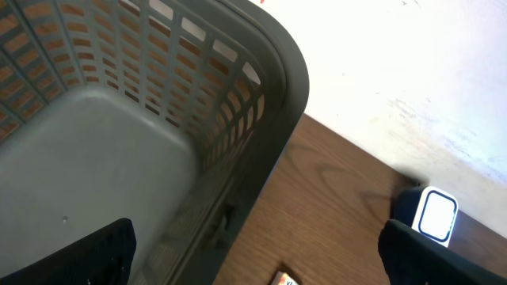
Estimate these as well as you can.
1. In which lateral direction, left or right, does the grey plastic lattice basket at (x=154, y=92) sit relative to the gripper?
Left.
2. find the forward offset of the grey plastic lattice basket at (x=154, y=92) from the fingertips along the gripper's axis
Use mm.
284 mm.
